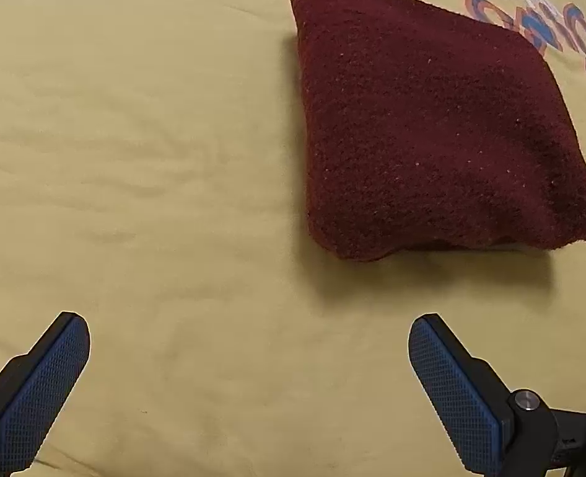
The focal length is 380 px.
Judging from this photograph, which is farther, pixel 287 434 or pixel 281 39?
pixel 281 39

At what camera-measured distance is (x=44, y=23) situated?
1.007ft

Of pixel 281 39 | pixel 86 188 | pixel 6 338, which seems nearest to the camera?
pixel 6 338

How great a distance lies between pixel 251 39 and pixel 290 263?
0.211 meters

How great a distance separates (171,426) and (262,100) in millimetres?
245

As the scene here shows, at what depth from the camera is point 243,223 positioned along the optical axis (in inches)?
10.12

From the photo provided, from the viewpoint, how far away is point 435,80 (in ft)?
0.801

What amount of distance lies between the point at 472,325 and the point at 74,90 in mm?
372

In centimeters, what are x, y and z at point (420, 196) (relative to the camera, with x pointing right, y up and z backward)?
(7.7, 2.4, -22.1)

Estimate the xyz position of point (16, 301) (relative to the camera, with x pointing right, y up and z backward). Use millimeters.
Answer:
(-186, -48, -210)

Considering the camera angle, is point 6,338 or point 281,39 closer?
point 6,338

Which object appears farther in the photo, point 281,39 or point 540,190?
point 281,39

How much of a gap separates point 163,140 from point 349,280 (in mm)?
169

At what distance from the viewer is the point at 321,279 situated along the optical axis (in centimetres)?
25.0

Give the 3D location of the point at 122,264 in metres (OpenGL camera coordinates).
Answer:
(-0.109, -0.018, -0.230)

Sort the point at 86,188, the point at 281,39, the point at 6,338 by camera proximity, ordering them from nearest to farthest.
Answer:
the point at 6,338
the point at 86,188
the point at 281,39

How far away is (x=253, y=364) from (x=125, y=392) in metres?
0.079

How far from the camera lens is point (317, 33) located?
25.4 centimetres

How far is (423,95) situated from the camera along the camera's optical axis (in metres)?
0.241

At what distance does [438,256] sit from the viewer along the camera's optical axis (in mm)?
265

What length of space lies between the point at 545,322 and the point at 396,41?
0.248 meters

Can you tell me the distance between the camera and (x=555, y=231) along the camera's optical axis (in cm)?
25.5

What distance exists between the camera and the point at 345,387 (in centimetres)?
22.7
